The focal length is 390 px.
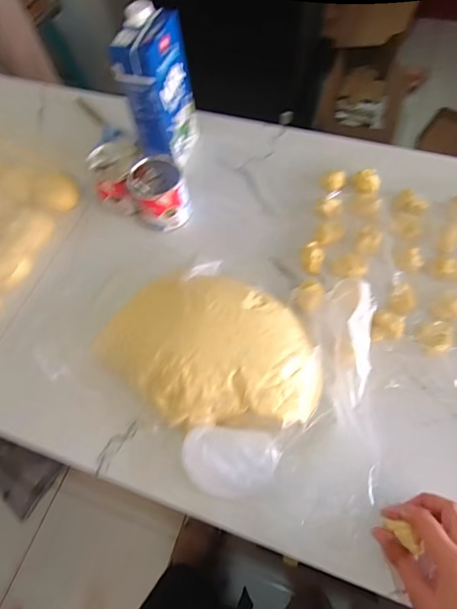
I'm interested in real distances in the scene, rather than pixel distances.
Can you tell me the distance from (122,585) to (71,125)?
1.192 metres

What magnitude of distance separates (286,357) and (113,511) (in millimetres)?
1025

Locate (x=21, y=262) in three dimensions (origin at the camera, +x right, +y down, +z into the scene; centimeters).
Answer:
(-28.2, -5.7, 53.8)

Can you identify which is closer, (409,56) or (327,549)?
(327,549)

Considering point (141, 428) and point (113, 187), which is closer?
point (141, 428)

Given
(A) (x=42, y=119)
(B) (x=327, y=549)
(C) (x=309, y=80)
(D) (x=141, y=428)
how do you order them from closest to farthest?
(B) (x=327, y=549), (D) (x=141, y=428), (A) (x=42, y=119), (C) (x=309, y=80)

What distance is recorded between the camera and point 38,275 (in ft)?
1.786

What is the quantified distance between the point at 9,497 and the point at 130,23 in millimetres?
1241

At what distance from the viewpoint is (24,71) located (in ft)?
4.160

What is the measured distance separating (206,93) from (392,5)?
0.824 m

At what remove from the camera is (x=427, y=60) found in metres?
1.861

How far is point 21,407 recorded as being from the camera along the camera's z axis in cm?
49.5

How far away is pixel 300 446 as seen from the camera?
0.436 m

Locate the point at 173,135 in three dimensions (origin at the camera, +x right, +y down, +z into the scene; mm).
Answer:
(-82, -253, 587)

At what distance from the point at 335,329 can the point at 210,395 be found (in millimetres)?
168

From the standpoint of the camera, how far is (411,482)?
1.377 ft

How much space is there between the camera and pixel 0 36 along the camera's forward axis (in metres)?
1.176

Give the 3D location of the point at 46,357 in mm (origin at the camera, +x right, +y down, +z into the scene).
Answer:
(-206, 60, 446)

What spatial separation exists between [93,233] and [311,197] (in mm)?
332

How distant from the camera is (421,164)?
58.7 centimetres

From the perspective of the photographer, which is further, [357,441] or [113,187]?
[113,187]

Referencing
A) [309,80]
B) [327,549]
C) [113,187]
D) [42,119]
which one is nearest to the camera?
[327,549]

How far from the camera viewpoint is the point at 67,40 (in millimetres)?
1544
